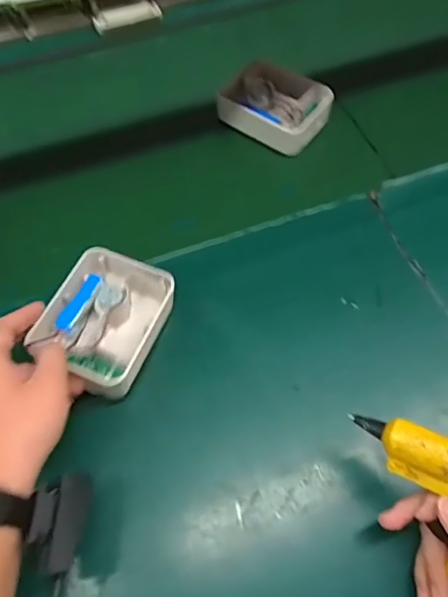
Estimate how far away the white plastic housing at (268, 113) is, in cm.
66.1
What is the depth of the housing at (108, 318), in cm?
49.3
